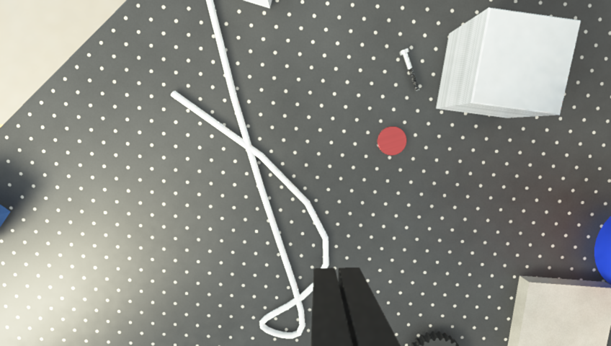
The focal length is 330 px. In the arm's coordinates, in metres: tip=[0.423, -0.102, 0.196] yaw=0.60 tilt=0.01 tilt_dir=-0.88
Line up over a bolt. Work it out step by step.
Bolt: pixel (409, 66)
Where the gripper would land: (319, 208)
Offset right in the image ≈ 0.057 m
Offset up in the image ≈ 0.091 m
Image right, in the arm's axes = (cos(yaw), sin(yaw)) = (cos(0.60), sin(0.60)) = (0.825, 0.565)
Image up, in the arm's axes = (-sin(yaw), cos(yaw)) = (-0.565, 0.825)
Move = offset right × image right + offset up × image up = 0.057 × (0.825, 0.565) + 0.091 × (-0.565, 0.825) = (-0.004, 0.107) m
Target = tip + move = (0.423, -0.102) + (-0.004, 0.107) = (0.419, 0.005) m
Length of the move = √((-0.004)² + 0.107²) = 0.107 m
Lined up already (within 0.02 m)? 0.107 ≥ 0.02, so no
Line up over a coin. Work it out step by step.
Coin: pixel (392, 140)
Where the gripper would land: (319, 208)
Offset right in the image ≈ 0.048 m
Offset up in the image ≈ 0.045 m
Image right, in the arm's axes = (cos(yaw), sin(yaw)) = (cos(0.60), sin(0.60)) = (0.825, 0.565)
Image up, in the arm's axes = (-sin(yaw), cos(yaw)) = (-0.565, 0.825)
Move = offset right × image right + offset up × image up = 0.048 × (0.825, 0.565) + 0.045 × (-0.565, 0.825) = (0.014, 0.064) m
Target = tip + move = (0.423, -0.102) + (0.014, 0.064) = (0.437, -0.038) m
Length of the move = √(0.014² + 0.064²) = 0.066 m
Lined up already (within 0.02 m)? 0.066 ≥ 0.02, so no
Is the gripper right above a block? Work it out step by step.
Block: pixel (508, 64)
Where the gripper would land: (319, 208)
Offset right in the image ≈ 0.093 m
Offset up in the image ≈ 0.083 m
Image right, in the arm's axes = (cos(yaw), sin(yaw)) = (cos(0.60), sin(0.60)) = (0.825, 0.565)
Image up, in the arm's axes = (-sin(yaw), cos(yaw)) = (-0.565, 0.825)
Move = offset right × image right + offset up × image up = 0.093 × (0.825, 0.565) + 0.083 × (-0.565, 0.825) = (0.030, 0.121) m
Target = tip + move = (0.423, -0.102) + (0.030, 0.121) = (0.453, 0.019) m
Length of the move = √(0.030² + 0.121²) = 0.125 m
Lined up (within 0.02 m)? 0.125 ≥ 0.02, so no
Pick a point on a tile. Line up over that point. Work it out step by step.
Tile: pixel (560, 313)
Where the gripper would land: (319, 208)
Offset right in the image ≈ 0.160 m
Offset up in the image ≈ -0.072 m
Image right, in the arm's axes = (cos(yaw), sin(yaw)) = (cos(0.60), sin(0.60)) = (0.825, 0.565)
Image up, in the arm's axes = (-sin(yaw), cos(yaw)) = (-0.565, 0.825)
Move = offset right × image right + offset up × image up = 0.160 × (0.825, 0.565) + (-0.072) × (-0.565, 0.825) = (0.173, 0.031) m
Target = tip + move = (0.423, -0.102) + (0.173, 0.031) = (0.596, -0.071) m
Length of the move = √(0.173² + 0.031²) = 0.176 m
Lined up already (within 0.02 m)? 0.176 ≥ 0.02, so no
